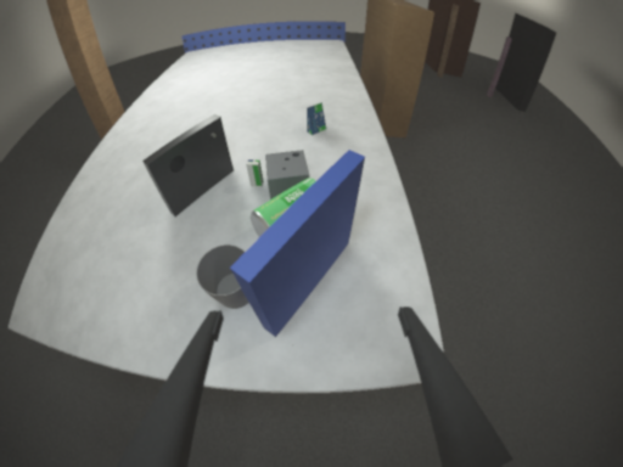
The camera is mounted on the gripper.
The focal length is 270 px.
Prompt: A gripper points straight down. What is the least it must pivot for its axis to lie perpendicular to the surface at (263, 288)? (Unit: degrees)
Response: 90

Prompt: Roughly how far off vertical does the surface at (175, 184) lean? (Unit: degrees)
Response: 0

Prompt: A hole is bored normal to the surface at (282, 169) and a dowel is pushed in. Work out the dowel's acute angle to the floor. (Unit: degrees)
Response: 90

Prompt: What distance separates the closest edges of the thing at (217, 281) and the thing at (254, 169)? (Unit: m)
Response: 0.170

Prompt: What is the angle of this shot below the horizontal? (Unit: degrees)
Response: 54

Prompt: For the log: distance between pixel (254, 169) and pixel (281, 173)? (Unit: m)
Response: 0.057

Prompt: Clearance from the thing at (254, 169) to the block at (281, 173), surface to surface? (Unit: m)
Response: 0.009

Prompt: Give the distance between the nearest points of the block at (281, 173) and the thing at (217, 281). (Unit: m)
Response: 0.134

